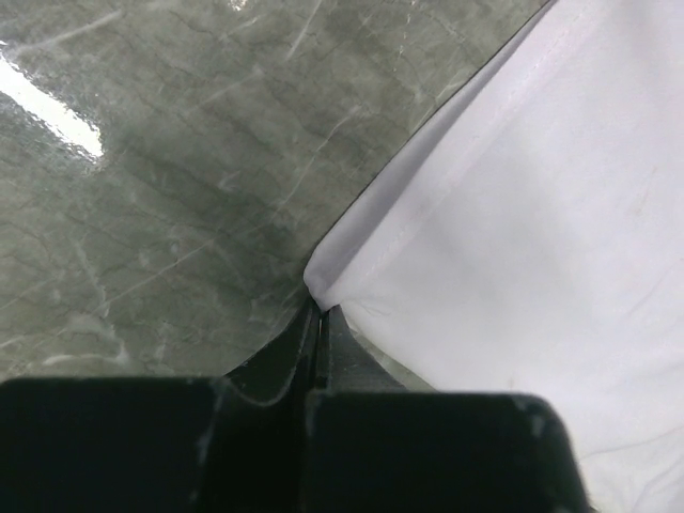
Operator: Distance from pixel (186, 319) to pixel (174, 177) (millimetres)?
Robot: Approximately 49mm
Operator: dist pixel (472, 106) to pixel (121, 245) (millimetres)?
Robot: Approximately 120mm
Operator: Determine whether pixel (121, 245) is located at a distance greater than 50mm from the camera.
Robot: Yep
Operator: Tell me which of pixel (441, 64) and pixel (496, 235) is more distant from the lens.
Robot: Pixel (496, 235)
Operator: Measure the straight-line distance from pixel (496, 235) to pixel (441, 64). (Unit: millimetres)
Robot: Approximately 70mm
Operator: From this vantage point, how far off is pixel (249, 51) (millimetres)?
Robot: Approximately 112mm
